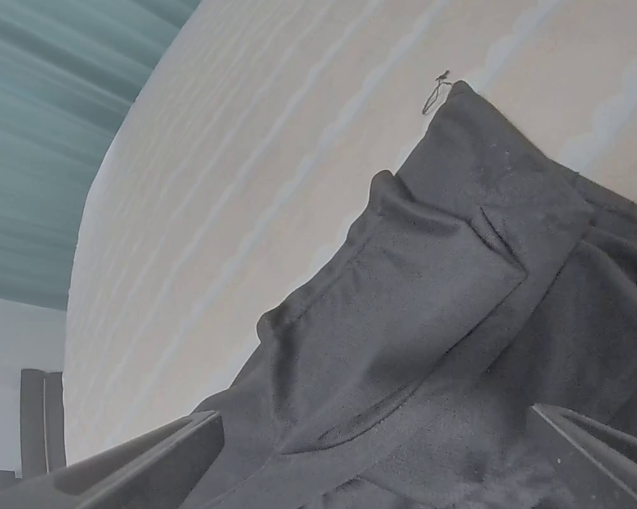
### Please compare the surface at (282, 232) and the surface at (173, 459) and say which is nearer to the camera.
(a) the surface at (173, 459)
(b) the surface at (282, 232)
(a)

### Could you estimate how far the surface at (224, 295) is from the camera?
(a) 14.0 centimetres
(b) 28.5 centimetres
(b)

### At what distance from the camera does the surface at (412, 430) appear?
(a) 28.0 centimetres
(b) 13.1 centimetres
(b)

### How long would a straight line from the surface at (407, 229) to the surface at (173, 459) be?
(a) 6.1 centimetres
(b) 13.4 centimetres
(b)

### Is the surface at (99, 353) at less than 130 centimetres from the camera?
(a) No
(b) Yes
(b)

